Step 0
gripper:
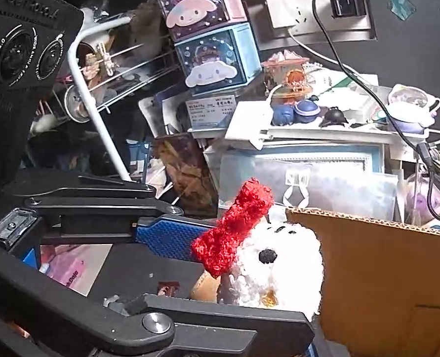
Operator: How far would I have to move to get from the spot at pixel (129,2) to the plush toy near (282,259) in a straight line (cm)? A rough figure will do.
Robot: 63
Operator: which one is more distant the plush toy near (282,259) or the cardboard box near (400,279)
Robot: cardboard box
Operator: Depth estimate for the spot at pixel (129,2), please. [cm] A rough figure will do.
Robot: 53
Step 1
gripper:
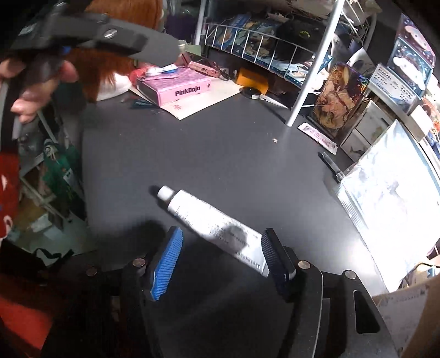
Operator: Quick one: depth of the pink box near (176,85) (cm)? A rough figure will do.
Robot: 23
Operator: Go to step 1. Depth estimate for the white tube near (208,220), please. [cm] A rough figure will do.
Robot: 14
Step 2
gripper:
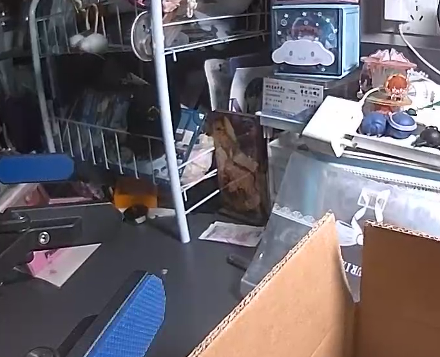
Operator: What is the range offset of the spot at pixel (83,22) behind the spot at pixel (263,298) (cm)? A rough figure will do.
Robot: 35
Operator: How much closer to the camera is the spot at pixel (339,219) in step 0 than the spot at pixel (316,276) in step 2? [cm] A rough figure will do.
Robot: 5
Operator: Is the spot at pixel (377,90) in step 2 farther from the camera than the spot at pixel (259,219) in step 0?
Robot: Yep
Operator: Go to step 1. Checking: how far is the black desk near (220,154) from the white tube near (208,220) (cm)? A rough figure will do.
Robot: 9
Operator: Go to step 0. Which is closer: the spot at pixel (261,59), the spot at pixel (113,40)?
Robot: spot at pixel (113,40)
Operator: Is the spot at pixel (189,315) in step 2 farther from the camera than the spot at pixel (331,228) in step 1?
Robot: Yep
